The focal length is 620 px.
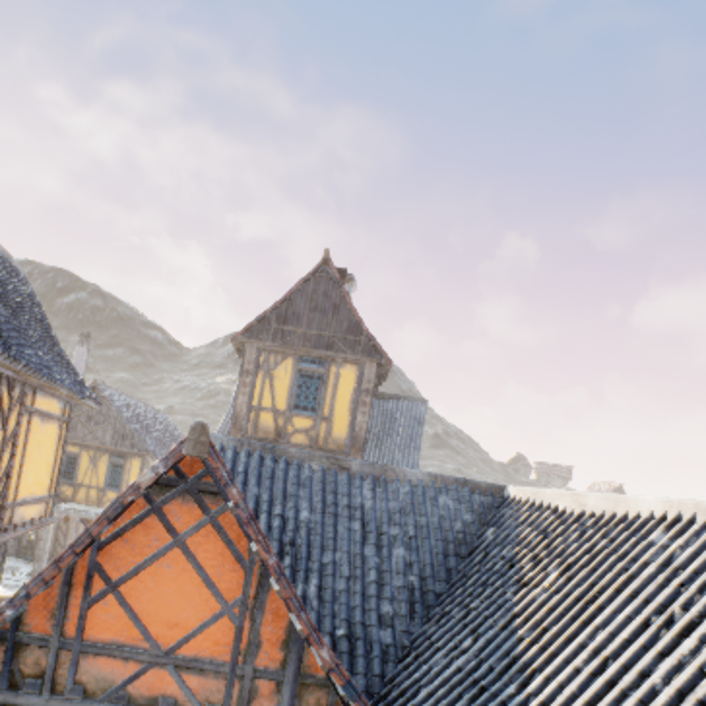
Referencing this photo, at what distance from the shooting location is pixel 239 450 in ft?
28.5

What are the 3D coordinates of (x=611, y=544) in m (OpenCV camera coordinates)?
(2.58, 1.98, 6.46)

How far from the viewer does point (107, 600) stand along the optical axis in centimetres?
570

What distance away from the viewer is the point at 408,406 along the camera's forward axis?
2523 centimetres

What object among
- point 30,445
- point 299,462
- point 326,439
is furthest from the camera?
point 326,439

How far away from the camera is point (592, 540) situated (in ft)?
21.9

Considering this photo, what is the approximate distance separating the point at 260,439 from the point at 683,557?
14438mm

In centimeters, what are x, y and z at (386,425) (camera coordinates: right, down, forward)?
(119, 297, 2432)

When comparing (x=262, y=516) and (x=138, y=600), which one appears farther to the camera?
(x=262, y=516)

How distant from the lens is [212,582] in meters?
5.93

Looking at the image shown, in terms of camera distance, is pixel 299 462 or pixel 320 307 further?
pixel 320 307

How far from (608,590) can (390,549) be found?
3.04 m

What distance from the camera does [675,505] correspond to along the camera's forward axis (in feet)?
20.4

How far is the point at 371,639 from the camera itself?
23.2ft

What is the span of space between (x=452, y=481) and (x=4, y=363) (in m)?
6.69

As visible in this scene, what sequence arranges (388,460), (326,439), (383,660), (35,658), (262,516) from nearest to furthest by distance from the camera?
1. (35,658)
2. (383,660)
3. (262,516)
4. (326,439)
5. (388,460)

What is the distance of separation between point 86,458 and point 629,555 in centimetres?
2677

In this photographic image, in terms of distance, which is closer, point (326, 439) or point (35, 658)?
point (35, 658)

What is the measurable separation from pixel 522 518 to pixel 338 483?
250 cm

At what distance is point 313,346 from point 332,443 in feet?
10.1

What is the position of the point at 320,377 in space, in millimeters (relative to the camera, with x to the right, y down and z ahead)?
(-1082, 860, 19282)

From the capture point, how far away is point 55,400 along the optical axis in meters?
12.4

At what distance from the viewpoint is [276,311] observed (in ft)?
64.7
